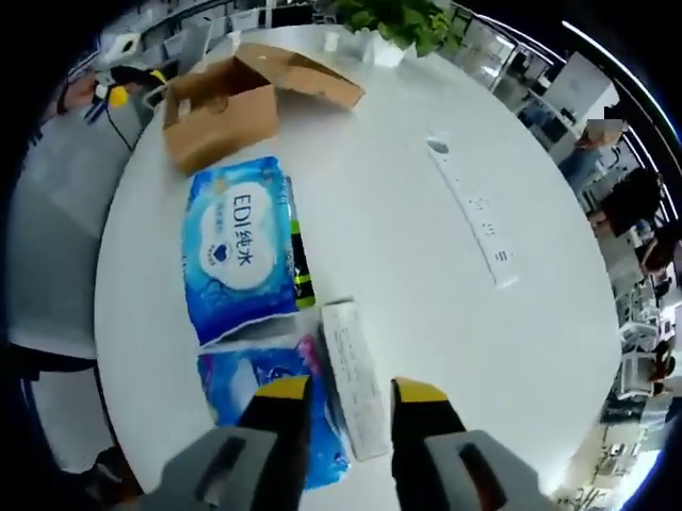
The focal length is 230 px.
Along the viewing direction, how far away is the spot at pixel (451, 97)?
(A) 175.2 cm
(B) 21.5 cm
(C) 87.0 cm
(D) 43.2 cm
(D) 43.2 cm
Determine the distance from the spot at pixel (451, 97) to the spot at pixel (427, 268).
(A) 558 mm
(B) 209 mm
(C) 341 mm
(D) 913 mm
(A) 558 mm
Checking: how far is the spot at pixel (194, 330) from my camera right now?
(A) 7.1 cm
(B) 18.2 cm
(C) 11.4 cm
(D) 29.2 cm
(B) 18.2 cm
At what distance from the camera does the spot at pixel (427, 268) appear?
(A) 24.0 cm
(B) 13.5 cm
(A) 24.0 cm
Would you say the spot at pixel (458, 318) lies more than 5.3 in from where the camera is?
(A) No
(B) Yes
(B) Yes
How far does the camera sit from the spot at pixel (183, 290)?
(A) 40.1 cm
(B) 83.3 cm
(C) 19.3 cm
(C) 19.3 cm
